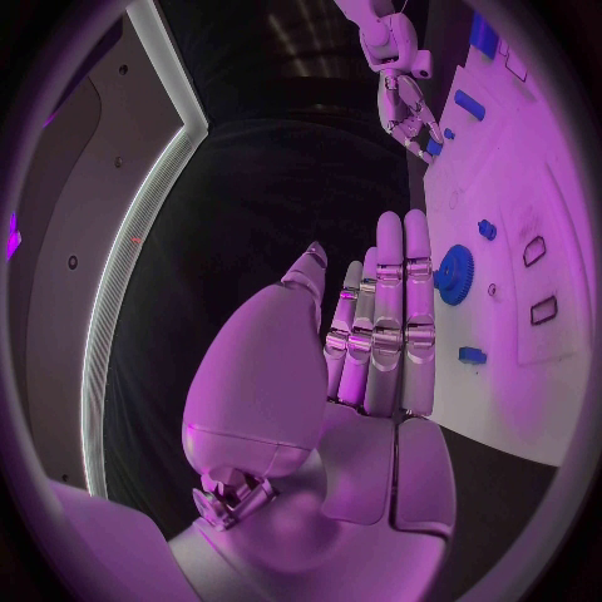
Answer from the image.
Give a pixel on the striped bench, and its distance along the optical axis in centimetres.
Striped bench not found.
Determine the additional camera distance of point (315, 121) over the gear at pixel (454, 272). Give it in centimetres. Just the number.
68.6
